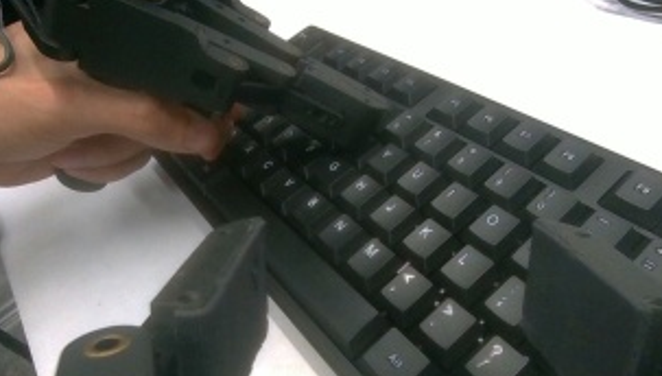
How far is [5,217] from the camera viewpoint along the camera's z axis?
0.294 metres

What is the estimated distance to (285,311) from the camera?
6.85 inches

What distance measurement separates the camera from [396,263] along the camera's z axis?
0.168m

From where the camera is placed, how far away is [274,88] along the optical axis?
0.642ft

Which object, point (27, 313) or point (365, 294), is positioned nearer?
point (365, 294)

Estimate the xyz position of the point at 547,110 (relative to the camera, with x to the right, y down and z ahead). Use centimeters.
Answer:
(10.4, -3.7, 22.5)

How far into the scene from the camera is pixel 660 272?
134mm

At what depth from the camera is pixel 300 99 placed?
0.201 meters

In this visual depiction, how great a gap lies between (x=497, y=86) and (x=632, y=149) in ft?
0.249

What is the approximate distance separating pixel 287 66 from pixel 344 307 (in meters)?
0.102

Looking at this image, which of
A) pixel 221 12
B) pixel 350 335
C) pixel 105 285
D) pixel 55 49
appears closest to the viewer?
pixel 350 335

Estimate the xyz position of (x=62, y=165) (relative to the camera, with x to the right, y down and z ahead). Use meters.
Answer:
(-0.122, -0.010, 0.222)

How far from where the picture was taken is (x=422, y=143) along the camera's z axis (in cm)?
20.1

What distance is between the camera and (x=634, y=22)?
9.87 inches

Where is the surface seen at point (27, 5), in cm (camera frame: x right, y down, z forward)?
(-10.3, -6.2, 17.0)

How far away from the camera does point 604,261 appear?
75mm

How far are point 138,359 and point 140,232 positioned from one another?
0.201 metres

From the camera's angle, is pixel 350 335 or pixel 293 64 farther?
pixel 293 64

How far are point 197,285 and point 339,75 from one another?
156mm

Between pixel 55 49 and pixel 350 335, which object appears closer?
pixel 350 335

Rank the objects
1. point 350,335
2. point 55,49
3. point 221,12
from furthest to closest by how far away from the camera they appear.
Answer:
point 221,12, point 55,49, point 350,335

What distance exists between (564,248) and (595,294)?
10 millimetres

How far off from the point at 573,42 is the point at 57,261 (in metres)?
0.298
